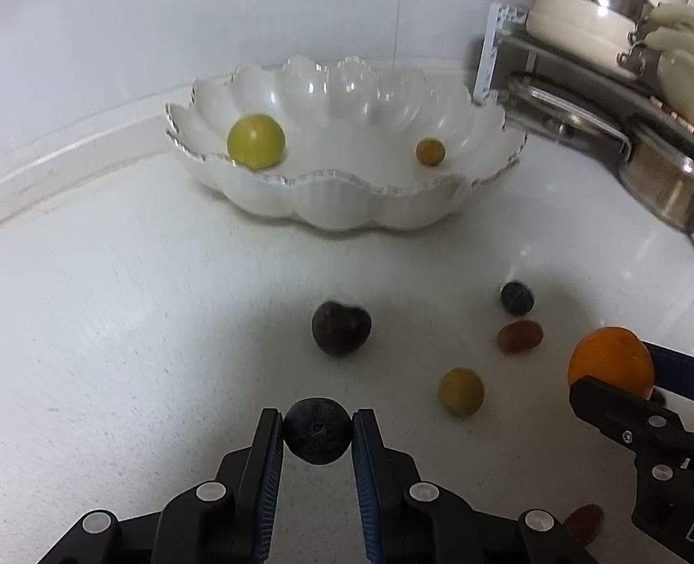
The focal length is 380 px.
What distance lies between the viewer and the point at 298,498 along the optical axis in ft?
0.470

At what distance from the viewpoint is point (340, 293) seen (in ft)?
0.744

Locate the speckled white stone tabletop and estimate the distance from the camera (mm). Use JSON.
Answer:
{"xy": [73, 349], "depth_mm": 182}

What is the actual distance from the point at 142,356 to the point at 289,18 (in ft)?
1.214

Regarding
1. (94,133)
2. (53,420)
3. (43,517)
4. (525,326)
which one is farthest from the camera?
(94,133)

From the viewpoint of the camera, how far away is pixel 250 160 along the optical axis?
290 millimetres

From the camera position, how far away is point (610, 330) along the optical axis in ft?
0.463

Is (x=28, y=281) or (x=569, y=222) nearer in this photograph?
(x=28, y=281)

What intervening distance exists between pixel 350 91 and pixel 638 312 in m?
0.350

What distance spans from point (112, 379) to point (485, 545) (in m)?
0.192

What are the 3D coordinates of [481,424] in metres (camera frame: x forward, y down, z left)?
(0.173, 0.069, -0.068)

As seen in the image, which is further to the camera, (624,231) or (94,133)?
(624,231)

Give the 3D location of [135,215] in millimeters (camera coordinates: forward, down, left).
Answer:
(274, -58, 169)

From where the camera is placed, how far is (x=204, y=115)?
11.83 inches

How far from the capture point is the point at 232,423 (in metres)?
0.164

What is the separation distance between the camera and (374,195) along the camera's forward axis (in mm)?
198

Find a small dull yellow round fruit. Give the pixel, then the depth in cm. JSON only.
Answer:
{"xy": [461, 392], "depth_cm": 16.8}

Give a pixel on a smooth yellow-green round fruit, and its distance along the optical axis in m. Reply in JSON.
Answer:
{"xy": [256, 142], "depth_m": 0.284}

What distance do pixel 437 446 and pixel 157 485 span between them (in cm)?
13.1

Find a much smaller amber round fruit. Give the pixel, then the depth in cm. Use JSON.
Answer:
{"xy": [430, 152], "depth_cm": 32.0}

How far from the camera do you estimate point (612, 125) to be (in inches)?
14.95

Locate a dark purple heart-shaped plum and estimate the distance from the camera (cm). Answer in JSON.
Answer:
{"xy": [341, 329], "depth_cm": 18.4}
